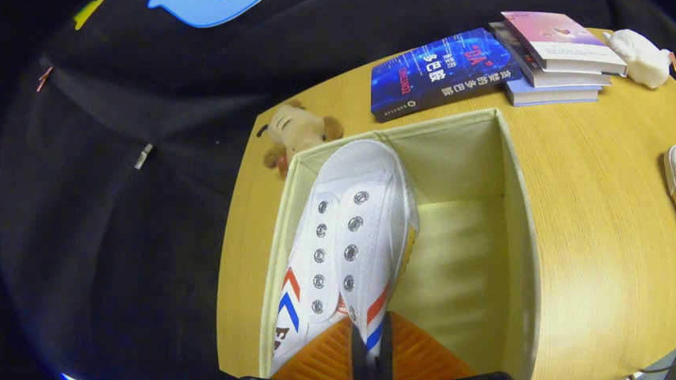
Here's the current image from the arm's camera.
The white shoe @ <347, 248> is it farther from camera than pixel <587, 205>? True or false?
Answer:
false
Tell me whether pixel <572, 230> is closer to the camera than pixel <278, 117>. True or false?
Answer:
true
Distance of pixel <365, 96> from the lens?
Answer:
21.7 in
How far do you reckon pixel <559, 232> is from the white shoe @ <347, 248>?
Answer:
10.1 in
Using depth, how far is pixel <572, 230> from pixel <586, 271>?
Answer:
2.3 in
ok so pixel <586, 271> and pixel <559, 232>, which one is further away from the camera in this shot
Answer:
pixel <559, 232>
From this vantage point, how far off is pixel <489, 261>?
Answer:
9.9 in
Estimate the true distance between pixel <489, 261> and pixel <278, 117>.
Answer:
21.2 in
